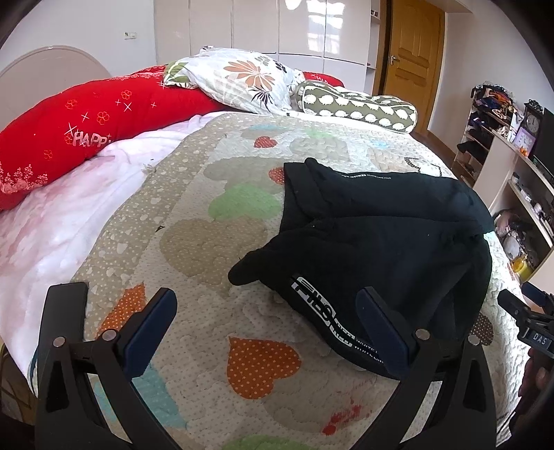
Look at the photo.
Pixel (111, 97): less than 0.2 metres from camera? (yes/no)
No
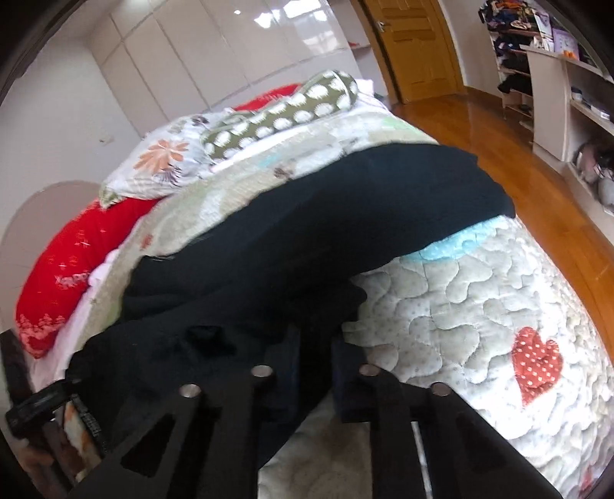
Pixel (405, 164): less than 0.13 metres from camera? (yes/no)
No
